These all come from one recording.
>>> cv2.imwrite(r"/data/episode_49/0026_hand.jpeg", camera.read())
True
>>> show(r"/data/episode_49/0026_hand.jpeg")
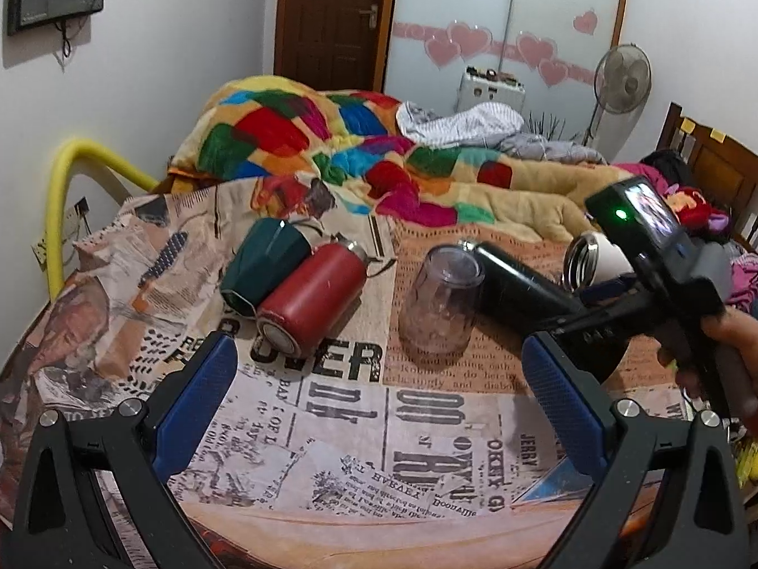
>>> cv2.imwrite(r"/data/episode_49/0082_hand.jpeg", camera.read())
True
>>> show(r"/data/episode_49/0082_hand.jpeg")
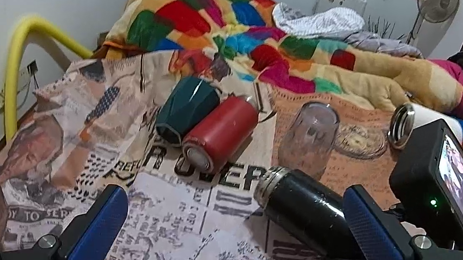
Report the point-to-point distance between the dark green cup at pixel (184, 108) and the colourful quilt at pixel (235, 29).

I get 66.7 centimetres.

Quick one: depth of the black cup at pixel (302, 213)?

22.0 centimetres or so.

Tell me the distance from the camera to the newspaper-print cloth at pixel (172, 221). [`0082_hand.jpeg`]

The newspaper-print cloth at pixel (172, 221) sits about 26.9 centimetres away.

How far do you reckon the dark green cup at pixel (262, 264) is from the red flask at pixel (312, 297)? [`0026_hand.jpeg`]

Approximately 5.8 centimetres.

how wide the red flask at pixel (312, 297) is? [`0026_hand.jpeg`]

Something like 6.1 centimetres.

